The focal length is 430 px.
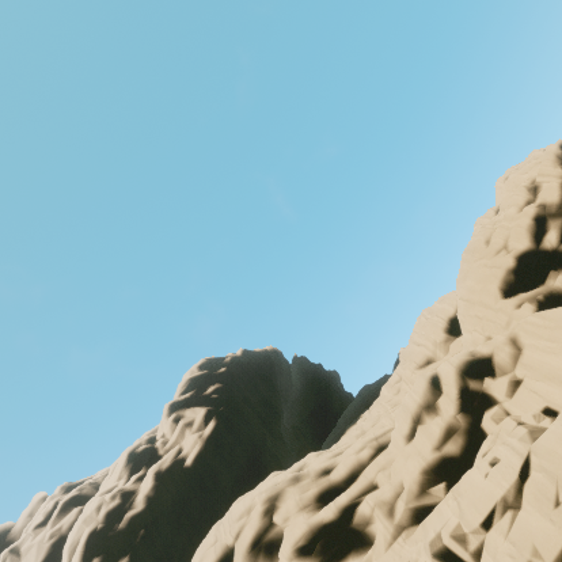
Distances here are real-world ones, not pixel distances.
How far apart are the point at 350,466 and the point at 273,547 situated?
6.26 m

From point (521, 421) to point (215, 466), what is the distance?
118 ft

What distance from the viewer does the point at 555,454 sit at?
13500mm

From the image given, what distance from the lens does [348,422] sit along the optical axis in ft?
152

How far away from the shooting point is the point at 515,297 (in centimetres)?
2285

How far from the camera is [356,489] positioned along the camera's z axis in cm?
2380

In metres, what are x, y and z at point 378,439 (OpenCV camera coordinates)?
(6.27, 9.99, 27.00)

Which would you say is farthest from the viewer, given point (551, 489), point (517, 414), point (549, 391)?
point (517, 414)

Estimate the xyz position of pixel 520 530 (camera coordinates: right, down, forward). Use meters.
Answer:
(8.07, 8.35, 13.77)

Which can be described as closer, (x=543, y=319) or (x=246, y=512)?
(x=543, y=319)

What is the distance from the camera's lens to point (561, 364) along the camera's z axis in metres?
17.4

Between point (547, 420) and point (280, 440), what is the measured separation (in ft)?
137

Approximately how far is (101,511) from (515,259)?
46898 mm

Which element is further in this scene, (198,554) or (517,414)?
(198,554)

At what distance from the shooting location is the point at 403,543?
19.7m

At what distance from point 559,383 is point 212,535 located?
24351mm

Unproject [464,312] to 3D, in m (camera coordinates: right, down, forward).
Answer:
(11.90, 2.06, 26.64)

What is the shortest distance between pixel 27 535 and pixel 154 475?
3118cm

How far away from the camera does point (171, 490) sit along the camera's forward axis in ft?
151

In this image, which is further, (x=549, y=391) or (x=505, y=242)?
(x=505, y=242)

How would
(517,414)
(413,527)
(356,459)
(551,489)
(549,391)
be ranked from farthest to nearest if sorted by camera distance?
1. (356,459)
2. (413,527)
3. (517,414)
4. (549,391)
5. (551,489)

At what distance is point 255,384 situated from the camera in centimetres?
5882

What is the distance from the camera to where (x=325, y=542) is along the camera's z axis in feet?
74.9
